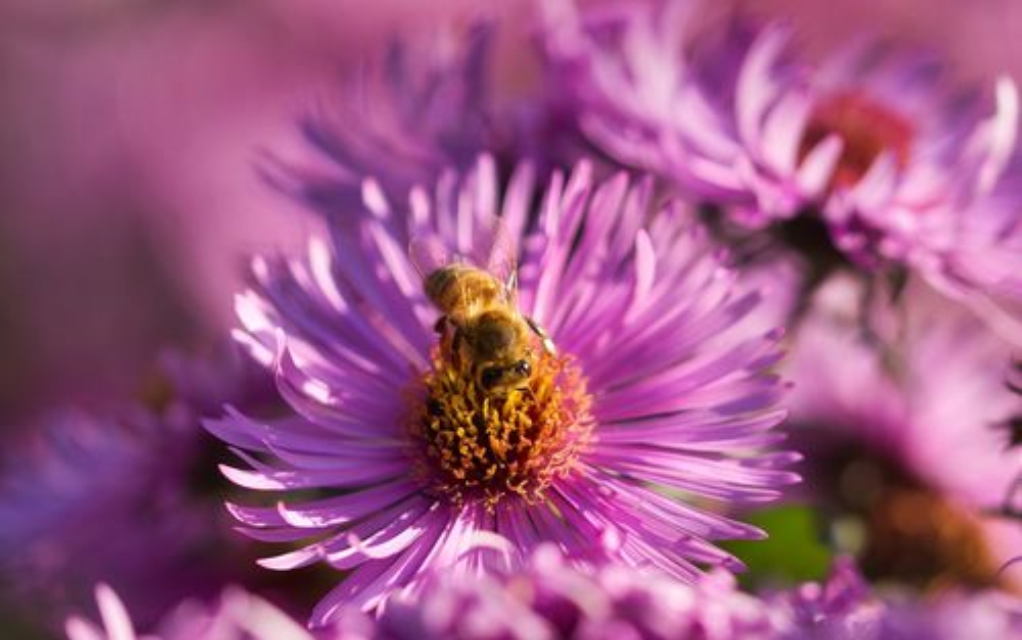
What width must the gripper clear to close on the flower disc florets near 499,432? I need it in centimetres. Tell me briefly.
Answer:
Probably around 1.3 centimeters.
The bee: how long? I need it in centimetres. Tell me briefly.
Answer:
Roughly 1.3 centimeters at its longest.
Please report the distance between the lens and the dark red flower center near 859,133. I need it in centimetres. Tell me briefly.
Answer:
18.8 centimeters, roughly.
